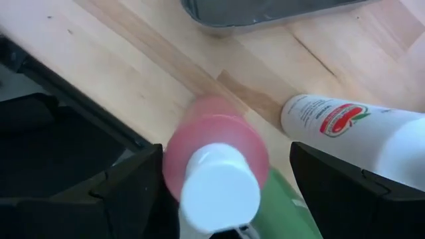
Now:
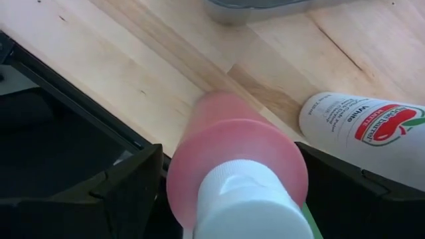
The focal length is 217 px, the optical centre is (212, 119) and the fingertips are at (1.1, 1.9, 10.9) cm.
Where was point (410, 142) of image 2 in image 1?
[355, 132]
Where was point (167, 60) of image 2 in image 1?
[164, 68]
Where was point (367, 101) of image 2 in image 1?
[332, 101]
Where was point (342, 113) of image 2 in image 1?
[312, 111]
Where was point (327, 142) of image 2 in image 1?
[301, 136]
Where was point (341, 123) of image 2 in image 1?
[311, 120]
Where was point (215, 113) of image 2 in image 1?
[202, 111]
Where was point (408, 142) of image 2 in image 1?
[354, 132]
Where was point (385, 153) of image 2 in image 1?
[338, 142]
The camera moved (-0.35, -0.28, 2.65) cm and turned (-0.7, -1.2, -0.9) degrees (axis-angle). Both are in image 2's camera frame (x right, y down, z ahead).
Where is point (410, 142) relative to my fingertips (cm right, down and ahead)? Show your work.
Match in image 1: (355, 132)
Lens distortion: small
Corrected for the turn = (355, 132) rotated by (0.7, 1.2, 0.9) degrees = (361, 132)
Parallax in x = 361 - 410 = -49 px
Pixels from centre = 361 - 212 = 149 px
Depth = (focal length * move right - pixels from centre * move ahead) / parallax = (217 * (-0.35) - 149 * 2.65) / (-49) = (-75.95 - 394.85) / (-49) = -470.8 / (-49) = 9.6 cm
Right of the camera = (x - centre x) * depth / focal length = (410 - 212) * 9.6 / 217 = 8.8 cm
Down from the camera = (y - centre y) * depth / focal length = (142 - 119) * 9.6 / 217 = 1.0 cm
Offset = (right, down, depth) - fingertips = (8.8, 1.0, 9.6) - (1.1, 1.9, 10.9) = (7.7, -0.9, -1.3) cm
Between the fingers? no
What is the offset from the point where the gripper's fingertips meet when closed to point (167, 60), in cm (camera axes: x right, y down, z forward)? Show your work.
Match in image 1: (164, 68)
Lens distortion: small
Corrected for the turn = (164, 68) rotated by (0.7, 1.2, 0.9) degrees = (169, 65)
Parallax in y = 65 - 60 = 5 px, too small to triangulate
Depth ~ 19.5 cm
Right of the camera = (x - centre x) * depth / focal length = (167 - 212) * 19.5 / 217 = -4.0 cm
Down from the camera = (y - centre y) * depth / focal length = (60 - 119) * 19.5 / 217 = -5.3 cm
Offset = (right, down, depth) - fingertips = (-4.0, -5.3, 19.5) - (1.1, 1.9, 10.9) = (-5.1, -7.2, 8.6) cm
Between the fingers? no
